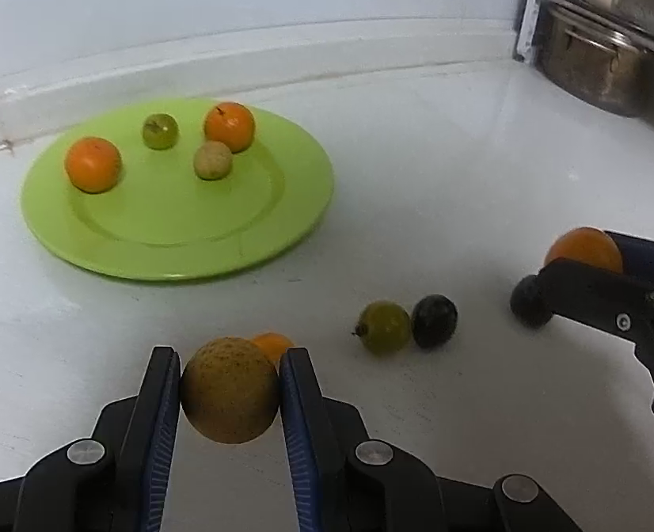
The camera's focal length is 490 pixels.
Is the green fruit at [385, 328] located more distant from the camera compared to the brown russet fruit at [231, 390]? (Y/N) Y.
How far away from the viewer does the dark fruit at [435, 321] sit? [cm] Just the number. 24.8
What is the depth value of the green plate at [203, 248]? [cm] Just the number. 27.7
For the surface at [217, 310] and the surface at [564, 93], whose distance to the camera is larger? surface at [564, 93]
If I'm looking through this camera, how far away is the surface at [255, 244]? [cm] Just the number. 28.0
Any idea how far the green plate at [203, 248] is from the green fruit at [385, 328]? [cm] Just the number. 11.6
